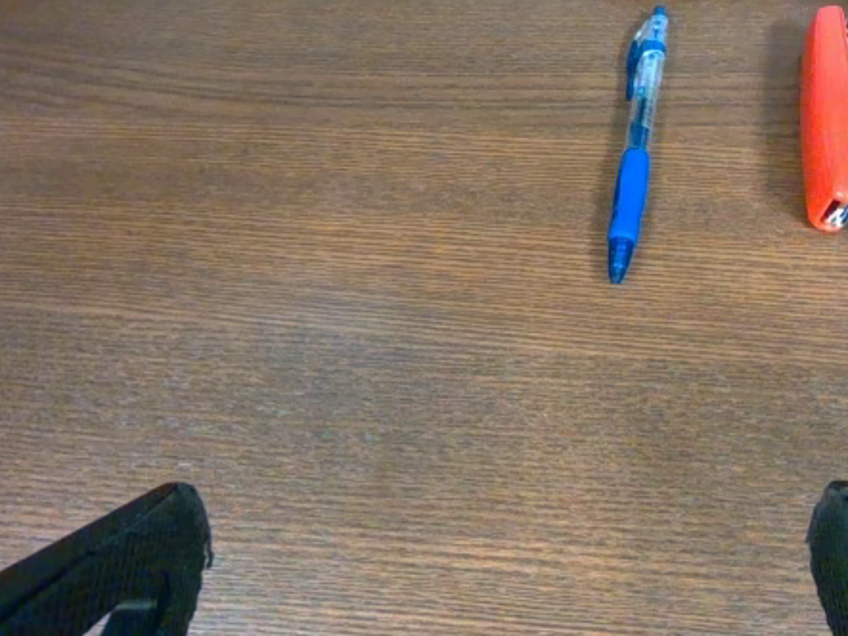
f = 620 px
Which side of centre would the orange stapler at (847,119) appear on in a copy of this photo wrongly mirrored left-to-right twice, right or left?

right

Cropping steadily from the left border, which object starts losing pixels first: the blue pen at (632,144) or the orange stapler at (847,119)?

the blue pen

